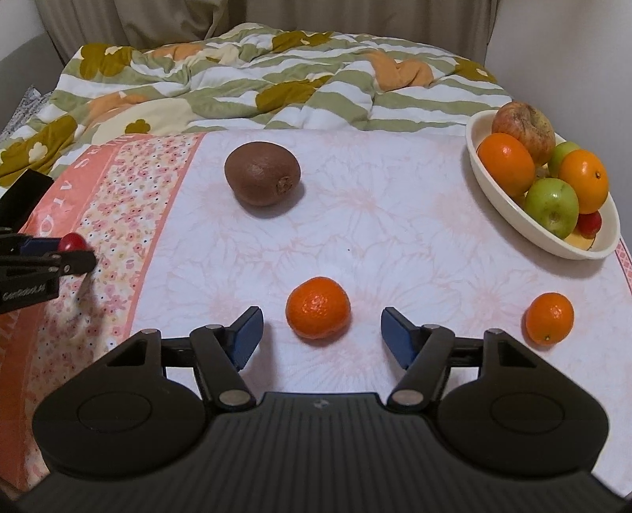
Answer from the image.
What's the depth to the small mandarin seen at (318, 313)? Give it in centimeters. A rough figure will do. Spell it out.
Answer:
fifteen centimetres
Taking pixel (294, 262) as the reference, how far behind it is pixel (336, 40) in depth? Give it in centimeters. A rough figure will do. Spell it out.
Answer:
sixty-eight centimetres
Say the depth of the cream bowl seen at (508, 219). Give it in centimeters. A rough figure will do. Spell it out.
Answer:
twenty centimetres
Need depth of the brown kiwi seen at (262, 173) from the camera. Give it in centimeters. A rough figure will do. Spell it out.
Answer:
twenty centimetres
